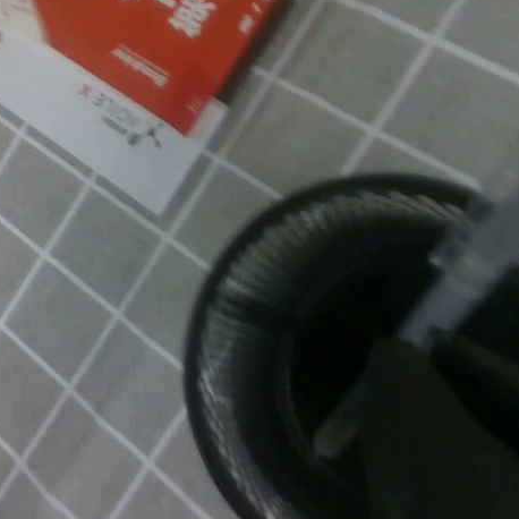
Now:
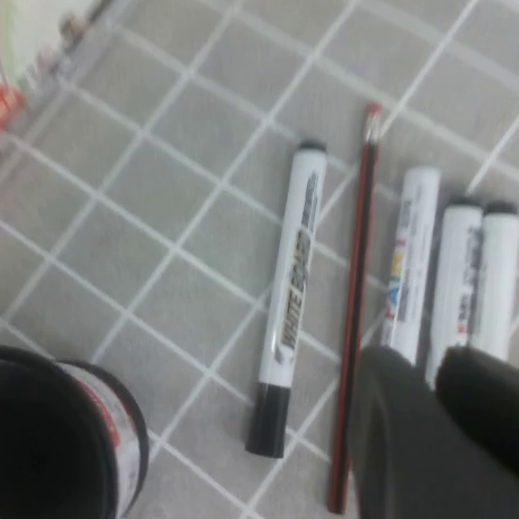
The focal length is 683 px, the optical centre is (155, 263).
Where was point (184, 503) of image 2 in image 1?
out of view
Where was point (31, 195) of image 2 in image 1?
[341, 54]
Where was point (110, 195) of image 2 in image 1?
[452, 38]
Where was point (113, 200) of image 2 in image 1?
[459, 43]
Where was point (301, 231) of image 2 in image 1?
out of view
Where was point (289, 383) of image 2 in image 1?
out of view
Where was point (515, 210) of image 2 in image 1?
out of view
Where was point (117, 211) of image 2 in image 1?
[465, 57]
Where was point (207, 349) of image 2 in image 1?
out of view
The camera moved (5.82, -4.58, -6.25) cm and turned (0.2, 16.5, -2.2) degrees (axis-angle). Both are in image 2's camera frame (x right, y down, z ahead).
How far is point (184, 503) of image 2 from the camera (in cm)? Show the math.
Match in image 1: out of view, so can't triangulate
Estimated depth ≈ 30.9 cm
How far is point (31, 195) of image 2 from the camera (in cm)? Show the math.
Match in image 1: (341, 54)
Lens distortion: small
With the camera's turn undone = (341, 54) rotated by (-0.2, -16.5, 2.2) degrees = (147, 67)
Shift in y = 67 - 195 = -128 px
Pixels from centre = 67 - 263 = -196 px
Depth = (focal length * move down - pixels from centre * move ahead) / shift = (683 * (-4.58) - (-196) * (-6.25)) / (-128) = (-3128.14 - 1225) / (-128) = -4353.14 / (-128) = 34.0 cm
